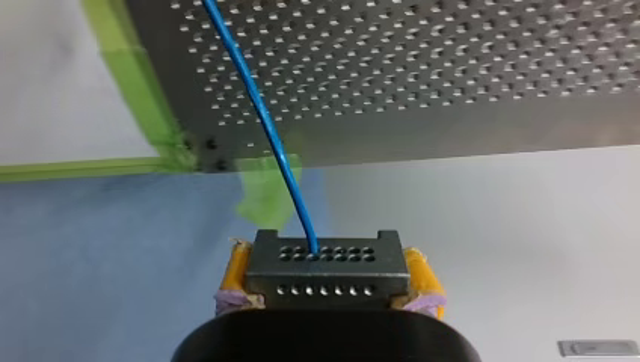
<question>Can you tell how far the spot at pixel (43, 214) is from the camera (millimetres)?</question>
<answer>622 millimetres.</answer>
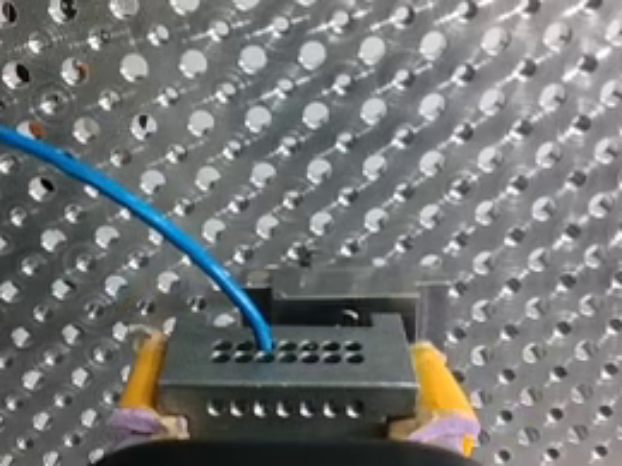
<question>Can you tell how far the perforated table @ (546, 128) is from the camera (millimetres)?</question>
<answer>247 millimetres.</answer>
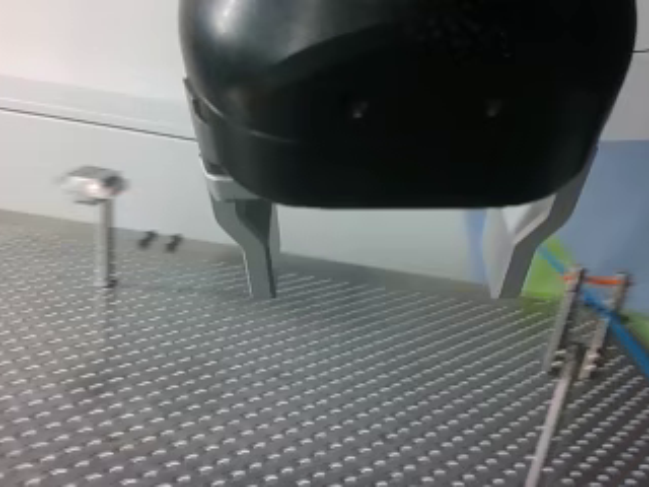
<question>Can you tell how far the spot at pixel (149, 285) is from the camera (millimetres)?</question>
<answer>608 millimetres.</answer>
